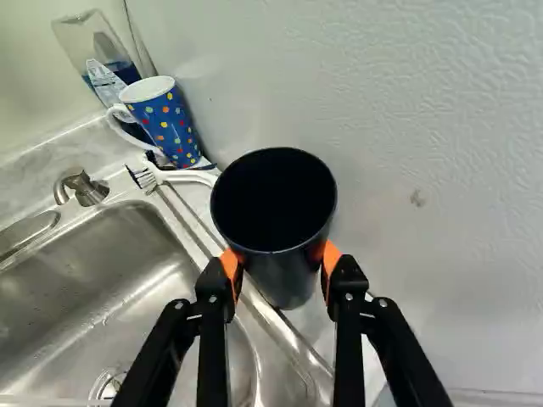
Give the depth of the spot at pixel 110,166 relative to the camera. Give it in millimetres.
442 mm
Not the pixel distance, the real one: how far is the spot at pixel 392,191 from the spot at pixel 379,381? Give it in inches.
7.8 in
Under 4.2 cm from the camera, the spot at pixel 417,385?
no
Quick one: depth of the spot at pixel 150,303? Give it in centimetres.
46.0 cm
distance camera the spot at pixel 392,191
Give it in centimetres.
14.3 cm
